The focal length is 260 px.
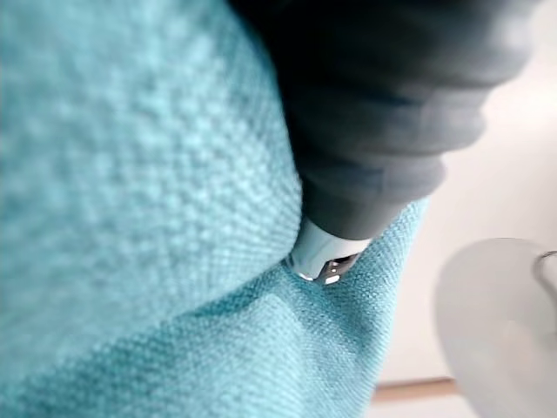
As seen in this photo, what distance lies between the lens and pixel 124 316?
2.50 inches

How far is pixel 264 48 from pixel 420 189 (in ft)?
0.172

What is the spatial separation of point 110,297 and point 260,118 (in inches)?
2.12

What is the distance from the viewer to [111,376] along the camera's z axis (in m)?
0.068

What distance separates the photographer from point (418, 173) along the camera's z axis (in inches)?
2.41

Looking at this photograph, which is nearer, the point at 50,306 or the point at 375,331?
the point at 50,306

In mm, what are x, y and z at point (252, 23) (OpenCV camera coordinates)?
(-8, -47, 65)

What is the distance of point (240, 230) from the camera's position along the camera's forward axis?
0.226ft

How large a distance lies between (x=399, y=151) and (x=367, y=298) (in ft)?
0.192

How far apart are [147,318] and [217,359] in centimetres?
2.3

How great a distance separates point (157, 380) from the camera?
2.79 inches

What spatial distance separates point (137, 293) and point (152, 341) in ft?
0.045

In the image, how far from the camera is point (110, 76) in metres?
0.046

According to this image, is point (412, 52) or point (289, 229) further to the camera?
point (289, 229)

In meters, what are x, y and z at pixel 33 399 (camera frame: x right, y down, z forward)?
(-0.061, 0.045, 0.063)

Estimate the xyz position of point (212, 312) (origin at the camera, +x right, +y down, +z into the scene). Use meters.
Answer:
(-0.021, 0.028, 0.076)

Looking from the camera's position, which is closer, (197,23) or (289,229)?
(197,23)

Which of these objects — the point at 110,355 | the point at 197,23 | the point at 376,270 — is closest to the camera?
the point at 197,23

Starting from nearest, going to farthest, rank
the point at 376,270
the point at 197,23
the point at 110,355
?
the point at 197,23 → the point at 110,355 → the point at 376,270

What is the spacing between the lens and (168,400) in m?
0.073

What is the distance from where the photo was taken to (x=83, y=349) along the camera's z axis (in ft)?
0.207

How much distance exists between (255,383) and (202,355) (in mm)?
21

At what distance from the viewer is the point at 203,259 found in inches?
2.60
